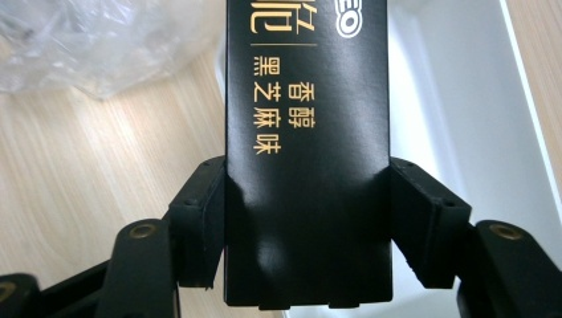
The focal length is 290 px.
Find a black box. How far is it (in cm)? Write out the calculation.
Pixel: (306, 252)
Endpoints: (227, 154), (389, 154)
Size in the image = 389 - 227 = 162 px
Physical size ≈ 4.8 cm
Depth = focal length * physical size / size in the image = 290 * 4.8 / 162 = 8.6 cm
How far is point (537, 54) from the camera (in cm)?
29.5
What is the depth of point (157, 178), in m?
0.245
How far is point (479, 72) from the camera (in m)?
0.235
